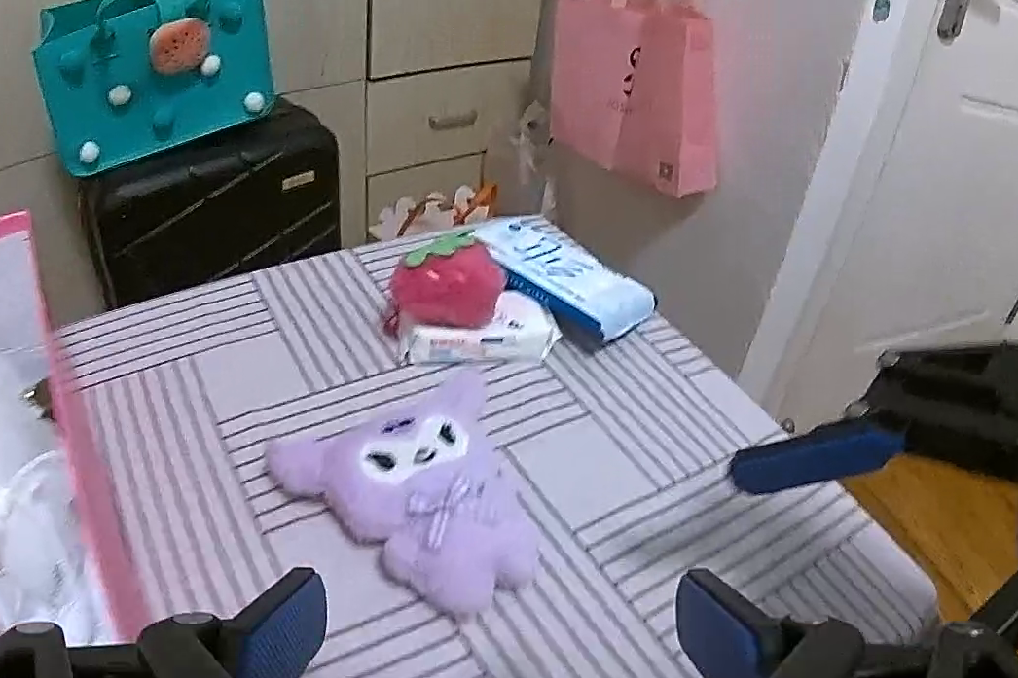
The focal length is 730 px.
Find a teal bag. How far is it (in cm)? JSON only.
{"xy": [156, 65], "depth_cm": 69.8}
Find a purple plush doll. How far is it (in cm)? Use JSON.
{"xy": [428, 493], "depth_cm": 28.7}
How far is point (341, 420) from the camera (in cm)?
35.6
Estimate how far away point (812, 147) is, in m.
0.793
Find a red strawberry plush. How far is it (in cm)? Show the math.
Position in the image: (443, 284)
Endpoints: (392, 274), (505, 283)
Span in pixels = √((505 − 392)² + (283 − 274)²) = 113 px
True span ≈ 5.8 cm
Depth = focal length × true span / span in pixels = 730 × 5.8 / 113 = 37.5 cm
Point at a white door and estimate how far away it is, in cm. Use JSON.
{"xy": [1002, 104], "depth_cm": 85.1}
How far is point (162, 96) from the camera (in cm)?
74.7
